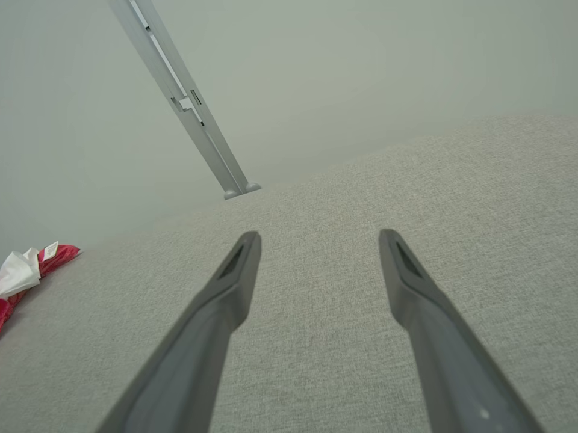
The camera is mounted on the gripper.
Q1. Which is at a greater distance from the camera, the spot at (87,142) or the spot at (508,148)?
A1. spot at (87,142)

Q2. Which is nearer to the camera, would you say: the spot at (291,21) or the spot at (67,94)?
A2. spot at (291,21)

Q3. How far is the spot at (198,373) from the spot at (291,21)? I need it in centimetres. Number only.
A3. 69.8

